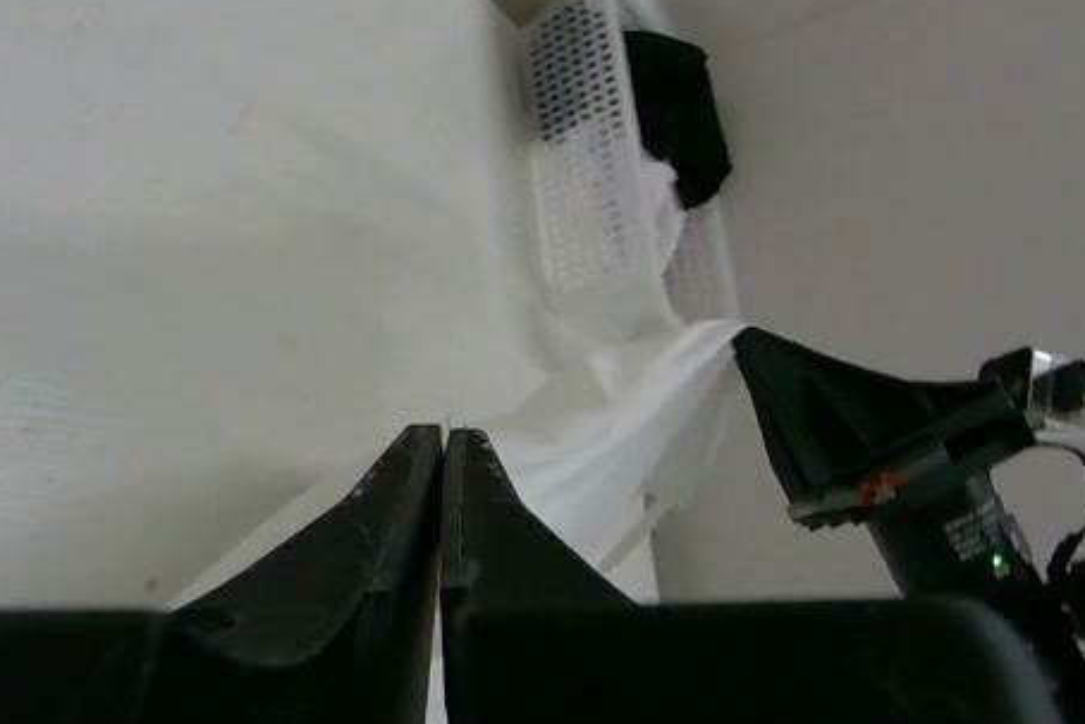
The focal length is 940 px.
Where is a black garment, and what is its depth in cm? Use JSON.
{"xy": [675, 106], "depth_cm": 89.5}
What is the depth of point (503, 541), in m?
0.095
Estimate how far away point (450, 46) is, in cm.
71.9
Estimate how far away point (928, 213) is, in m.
0.830
